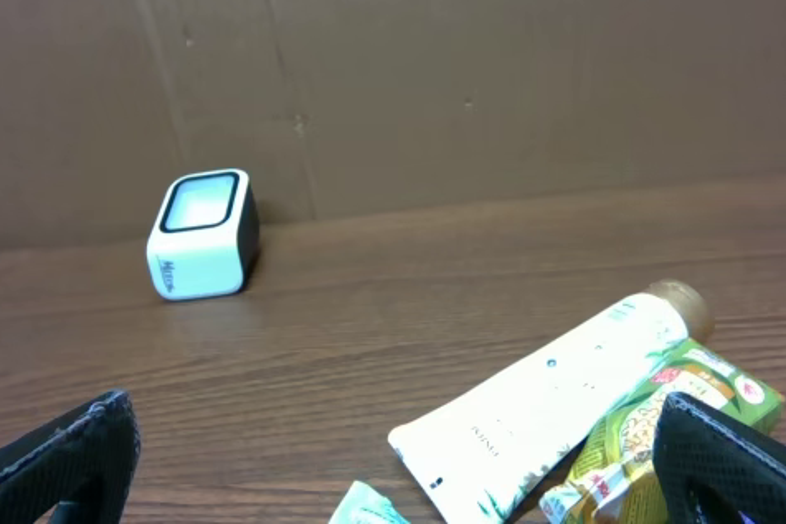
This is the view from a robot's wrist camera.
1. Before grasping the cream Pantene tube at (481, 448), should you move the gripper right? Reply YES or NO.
YES.
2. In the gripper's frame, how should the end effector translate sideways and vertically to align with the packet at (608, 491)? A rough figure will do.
0.09 m right, 0.13 m down.
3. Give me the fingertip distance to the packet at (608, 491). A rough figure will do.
Approximately 0.18 m.
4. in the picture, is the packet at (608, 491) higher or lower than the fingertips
Lower.
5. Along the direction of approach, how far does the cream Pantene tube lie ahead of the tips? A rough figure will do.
Approximately 0.14 m.
